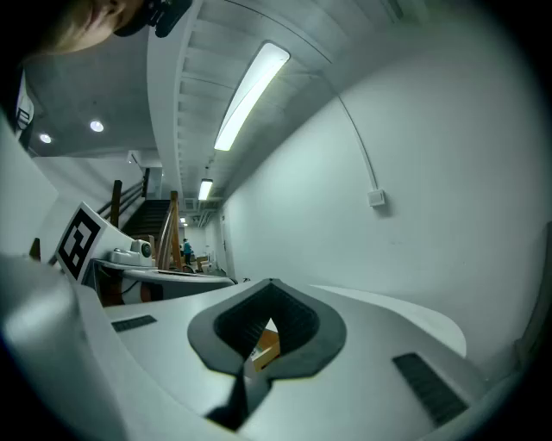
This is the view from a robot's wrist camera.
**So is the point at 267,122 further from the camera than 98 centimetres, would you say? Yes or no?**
Yes.

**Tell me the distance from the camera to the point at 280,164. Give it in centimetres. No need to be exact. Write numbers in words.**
One hundred thirty-seven centimetres.

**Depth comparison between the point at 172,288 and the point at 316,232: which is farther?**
The point at 316,232.

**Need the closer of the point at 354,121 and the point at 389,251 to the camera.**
The point at 389,251.

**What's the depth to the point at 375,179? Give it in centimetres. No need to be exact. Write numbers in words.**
Sixty-four centimetres.

